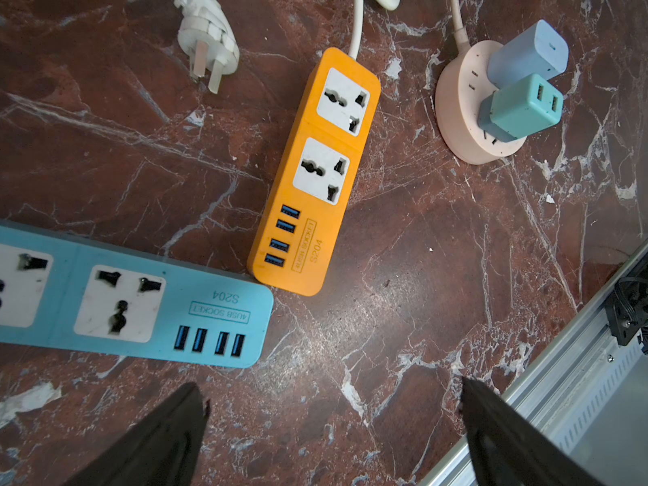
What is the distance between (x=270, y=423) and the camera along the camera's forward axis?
8.02 inches

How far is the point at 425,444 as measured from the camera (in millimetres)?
256

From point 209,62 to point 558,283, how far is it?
0.431 meters

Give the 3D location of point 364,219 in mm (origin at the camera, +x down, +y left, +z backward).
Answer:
(-19, -35, -232)

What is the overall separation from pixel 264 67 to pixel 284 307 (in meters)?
0.168

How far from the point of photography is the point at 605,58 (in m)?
0.371

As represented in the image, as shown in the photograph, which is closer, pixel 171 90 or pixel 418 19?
pixel 171 90

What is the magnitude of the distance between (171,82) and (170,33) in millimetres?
30

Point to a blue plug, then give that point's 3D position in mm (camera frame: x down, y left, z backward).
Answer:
(528, 55), at (-141, -165, -213)

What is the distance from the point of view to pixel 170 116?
18.0 cm

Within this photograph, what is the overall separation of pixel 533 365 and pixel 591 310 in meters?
0.130

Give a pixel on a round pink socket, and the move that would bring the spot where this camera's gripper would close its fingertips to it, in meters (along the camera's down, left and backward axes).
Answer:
[455,96], offset (-0.171, -0.114, -0.140)

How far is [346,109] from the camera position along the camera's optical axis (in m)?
0.192

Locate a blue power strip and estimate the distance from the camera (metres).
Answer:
(71, 290), 0.138 metres

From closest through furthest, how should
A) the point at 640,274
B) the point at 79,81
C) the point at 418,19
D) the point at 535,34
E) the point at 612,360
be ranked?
the point at 79,81
the point at 535,34
the point at 418,19
the point at 612,360
the point at 640,274

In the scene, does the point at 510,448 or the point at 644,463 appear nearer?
the point at 510,448

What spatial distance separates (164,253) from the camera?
17.9 centimetres

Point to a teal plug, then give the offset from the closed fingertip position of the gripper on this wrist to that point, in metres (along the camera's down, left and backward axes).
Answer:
(520, 110), offset (-0.147, -0.150, -0.111)

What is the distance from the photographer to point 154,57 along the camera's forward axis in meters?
0.177

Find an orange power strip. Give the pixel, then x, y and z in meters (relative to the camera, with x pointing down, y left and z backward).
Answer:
[314, 177], at (-0.042, 0.007, -0.184)

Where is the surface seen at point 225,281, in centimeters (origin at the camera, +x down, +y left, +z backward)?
(2.1, 5.8, -16.4)

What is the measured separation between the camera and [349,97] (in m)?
0.192
